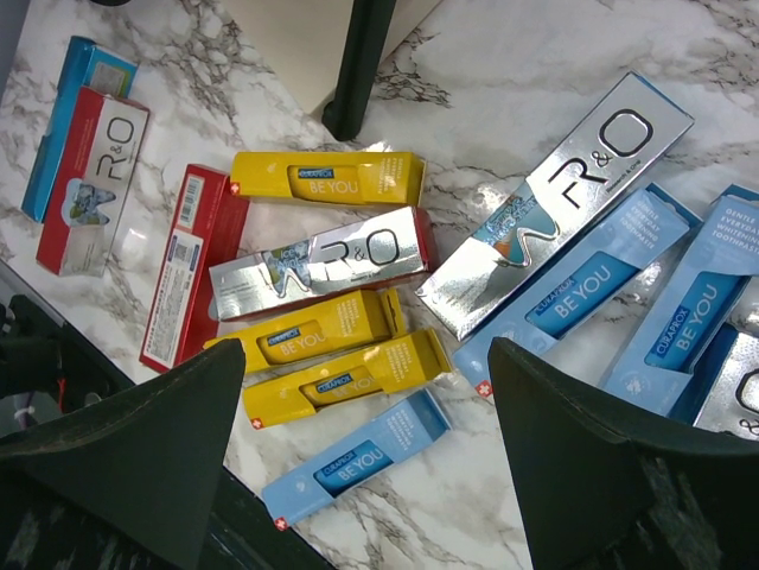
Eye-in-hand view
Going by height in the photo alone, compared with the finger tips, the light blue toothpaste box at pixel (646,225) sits higher.
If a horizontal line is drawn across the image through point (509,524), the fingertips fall above it.
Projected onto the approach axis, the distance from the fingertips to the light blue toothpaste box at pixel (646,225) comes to 12 cm.
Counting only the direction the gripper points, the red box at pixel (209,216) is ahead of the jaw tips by 22 cm.
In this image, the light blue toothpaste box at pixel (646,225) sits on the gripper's right.
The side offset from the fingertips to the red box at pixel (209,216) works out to 14 cm left.
